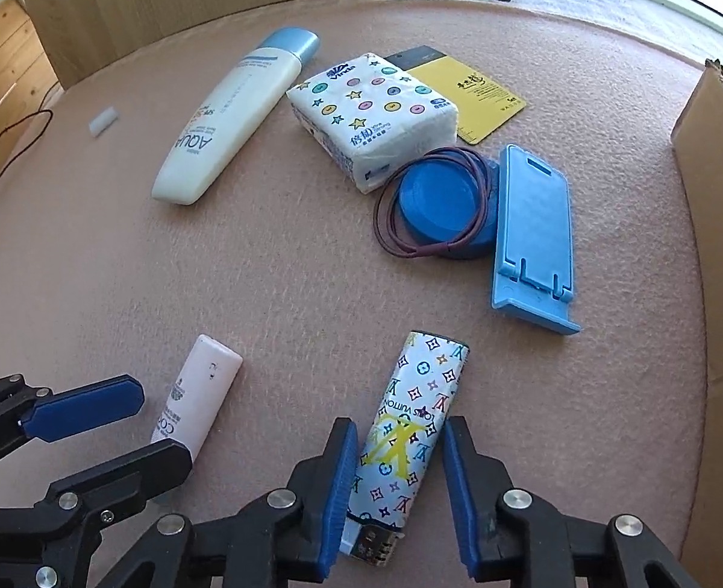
measured depth of the spot at pixel (527, 202): 13.0 cm
farther target (the spot at pixel (117, 179), the spot at pixel (597, 180)): the spot at pixel (117, 179)
depth of the spot at pixel (279, 26): 26.7 cm
depth reading for the spot at pixel (202, 382): 12.9 cm
the spot at pixel (546, 448) range from camera: 10.9 cm
